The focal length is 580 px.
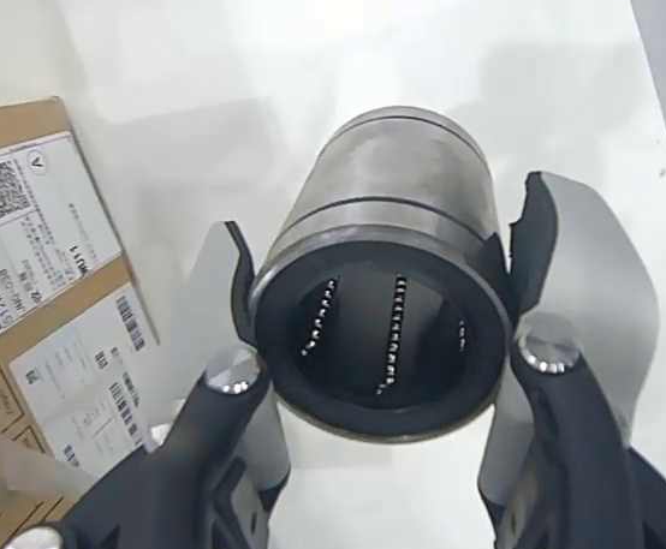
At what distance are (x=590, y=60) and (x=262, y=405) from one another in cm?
23.5

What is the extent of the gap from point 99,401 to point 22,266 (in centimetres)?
8.1

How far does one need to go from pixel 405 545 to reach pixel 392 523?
2.0cm

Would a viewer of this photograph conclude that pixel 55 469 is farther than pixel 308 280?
Yes

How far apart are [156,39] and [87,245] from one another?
117 millimetres

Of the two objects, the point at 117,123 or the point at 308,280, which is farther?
the point at 117,123

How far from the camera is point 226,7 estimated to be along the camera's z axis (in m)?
0.285

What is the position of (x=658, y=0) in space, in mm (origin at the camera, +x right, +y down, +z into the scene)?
(447, -383, 728)

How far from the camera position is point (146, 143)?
32.5cm

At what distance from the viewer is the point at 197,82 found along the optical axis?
0.304 meters

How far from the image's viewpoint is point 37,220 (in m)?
0.298

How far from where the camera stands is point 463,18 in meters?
0.258

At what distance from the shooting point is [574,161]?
0.882 ft

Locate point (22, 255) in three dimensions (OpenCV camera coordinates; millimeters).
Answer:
(-148, -9, 285)

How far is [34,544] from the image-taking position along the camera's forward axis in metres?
0.078

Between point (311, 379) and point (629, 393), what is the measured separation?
56 mm

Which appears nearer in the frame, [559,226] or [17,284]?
[559,226]

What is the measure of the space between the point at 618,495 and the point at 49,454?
0.903 feet

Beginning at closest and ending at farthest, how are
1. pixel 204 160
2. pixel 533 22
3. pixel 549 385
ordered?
pixel 549 385 < pixel 533 22 < pixel 204 160

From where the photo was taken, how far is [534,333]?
3.32 inches

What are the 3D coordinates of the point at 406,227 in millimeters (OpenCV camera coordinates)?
(11, -8, 99)

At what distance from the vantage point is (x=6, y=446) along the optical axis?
259 millimetres

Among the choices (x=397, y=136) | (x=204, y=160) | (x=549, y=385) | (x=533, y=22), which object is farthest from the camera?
(x=204, y=160)
